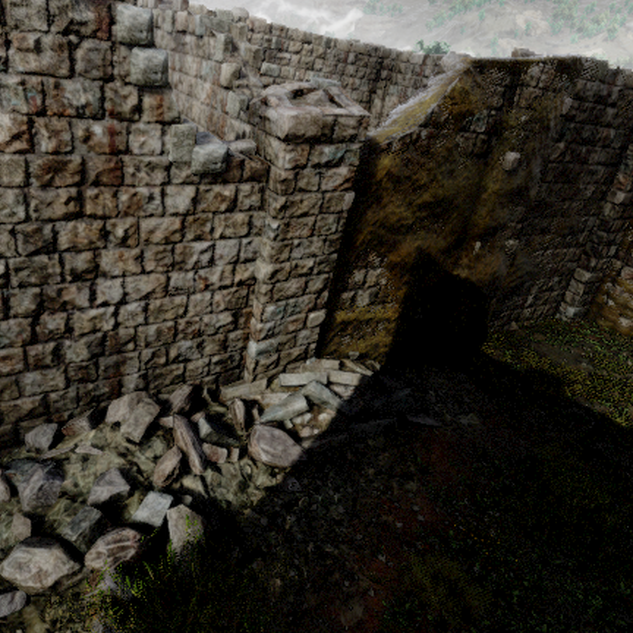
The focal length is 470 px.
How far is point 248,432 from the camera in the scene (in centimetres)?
734

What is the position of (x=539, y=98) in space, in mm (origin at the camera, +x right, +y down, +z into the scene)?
(3963, -3909, 8309)

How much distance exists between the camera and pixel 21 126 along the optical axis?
15.1 ft

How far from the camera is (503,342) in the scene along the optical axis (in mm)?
11890

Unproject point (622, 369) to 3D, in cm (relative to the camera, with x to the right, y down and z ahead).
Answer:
(684, 114, 1125)

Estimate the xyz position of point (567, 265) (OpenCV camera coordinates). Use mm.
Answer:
(6517, -1384, 12659)

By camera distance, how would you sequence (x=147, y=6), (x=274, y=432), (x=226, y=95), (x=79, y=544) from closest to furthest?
(x=79, y=544) → (x=274, y=432) → (x=226, y=95) → (x=147, y=6)

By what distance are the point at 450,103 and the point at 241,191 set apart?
12.6 ft

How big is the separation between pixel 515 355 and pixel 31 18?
36.0ft

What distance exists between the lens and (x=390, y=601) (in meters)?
5.83

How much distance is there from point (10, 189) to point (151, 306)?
2.35m

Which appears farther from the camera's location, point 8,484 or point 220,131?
point 220,131

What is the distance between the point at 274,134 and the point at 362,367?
513 centimetres

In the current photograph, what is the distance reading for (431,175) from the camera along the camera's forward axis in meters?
8.08

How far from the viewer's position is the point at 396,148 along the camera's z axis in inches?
291

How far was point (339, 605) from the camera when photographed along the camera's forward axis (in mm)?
5686

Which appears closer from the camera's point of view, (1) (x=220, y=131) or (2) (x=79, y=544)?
(2) (x=79, y=544)

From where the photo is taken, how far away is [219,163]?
591 cm

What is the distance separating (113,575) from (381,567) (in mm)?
3144

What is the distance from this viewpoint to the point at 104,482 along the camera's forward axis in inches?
233

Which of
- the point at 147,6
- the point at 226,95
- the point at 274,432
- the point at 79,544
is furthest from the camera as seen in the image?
the point at 147,6

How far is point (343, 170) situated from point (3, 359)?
17.2ft
